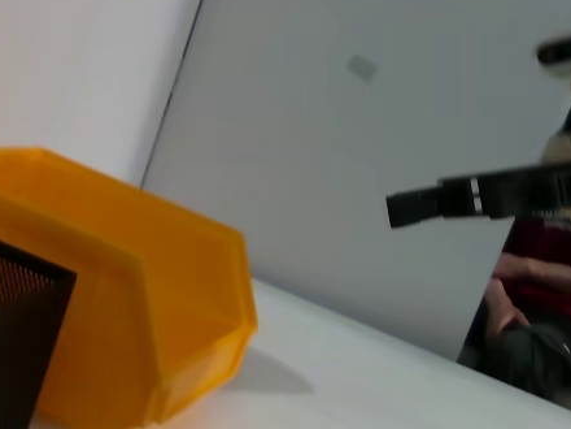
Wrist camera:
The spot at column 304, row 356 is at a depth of 69.0 centimeters.
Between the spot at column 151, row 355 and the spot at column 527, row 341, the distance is 153.4 centimeters.
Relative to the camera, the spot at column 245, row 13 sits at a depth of 85.5 centimeters.
